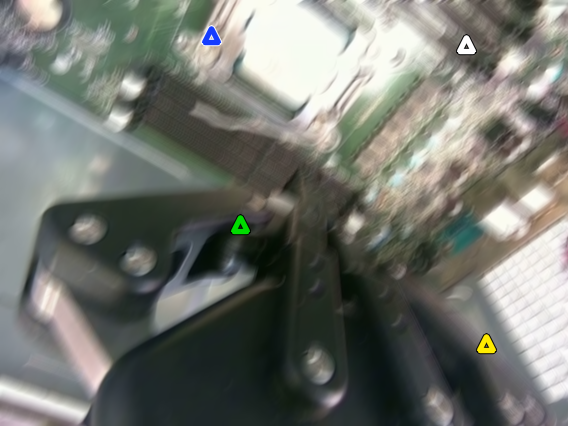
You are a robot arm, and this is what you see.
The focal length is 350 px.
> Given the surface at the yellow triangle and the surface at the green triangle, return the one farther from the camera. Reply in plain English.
Farther: the surface at the yellow triangle
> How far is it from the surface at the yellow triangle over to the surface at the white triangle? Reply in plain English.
Around 6.0 inches, point to point.
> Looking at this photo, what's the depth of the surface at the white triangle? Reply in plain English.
I'd say 6.7 inches.
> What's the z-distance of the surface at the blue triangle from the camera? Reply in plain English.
Estimated at 6.8 inches.
